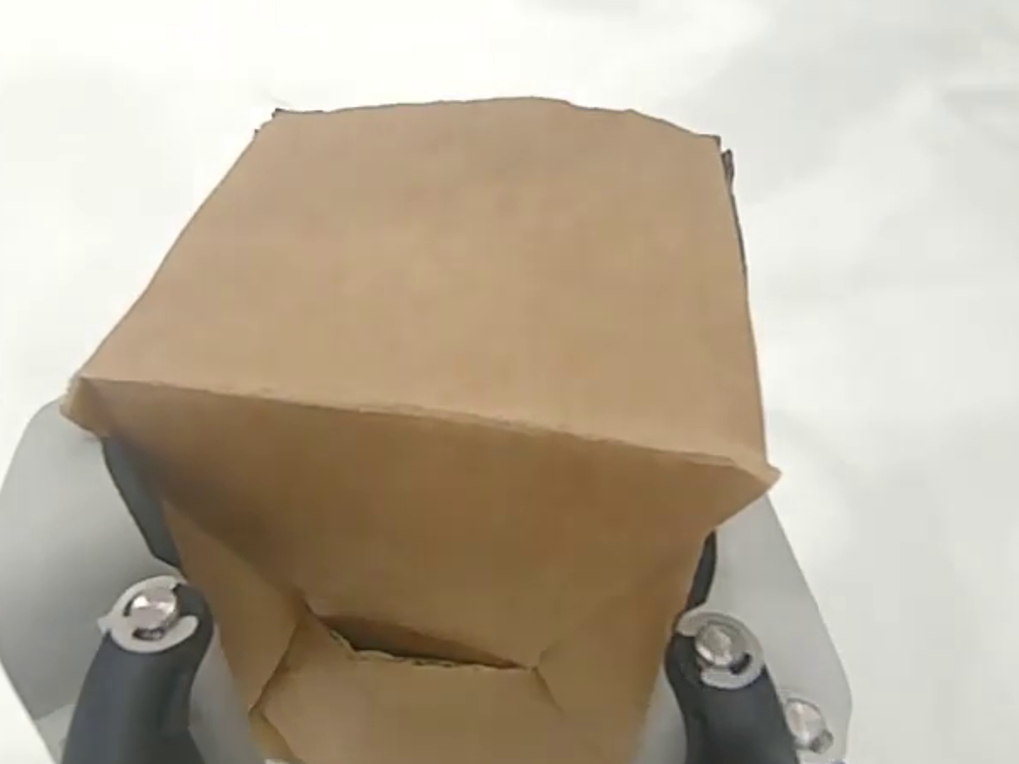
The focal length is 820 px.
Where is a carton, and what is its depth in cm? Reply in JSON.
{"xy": [442, 353], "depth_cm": 9.1}
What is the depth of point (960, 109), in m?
0.29
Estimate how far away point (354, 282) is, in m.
0.10
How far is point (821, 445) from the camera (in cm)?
20.7
